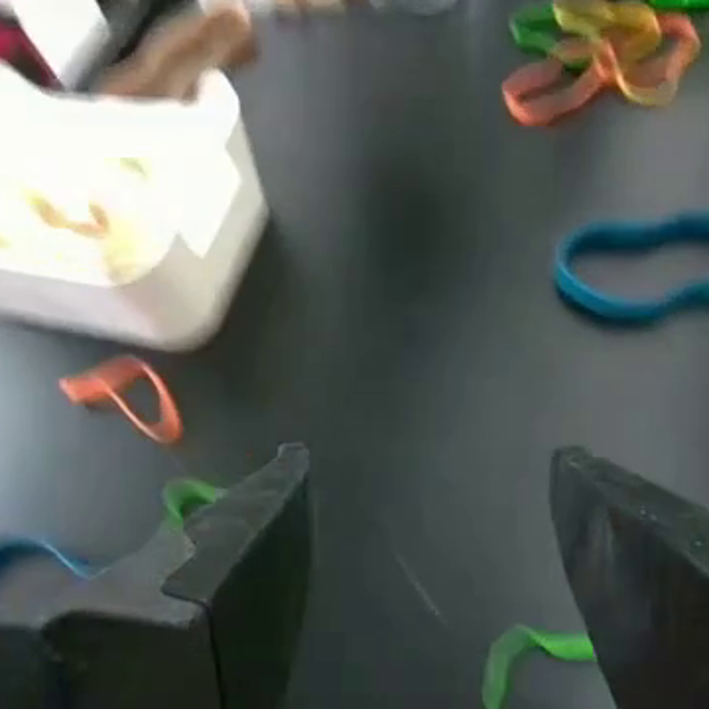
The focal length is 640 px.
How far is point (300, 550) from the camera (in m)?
0.09
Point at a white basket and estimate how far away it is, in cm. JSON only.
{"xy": [160, 308], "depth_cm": 33.0}
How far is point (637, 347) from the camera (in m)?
0.32
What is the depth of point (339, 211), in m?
0.40
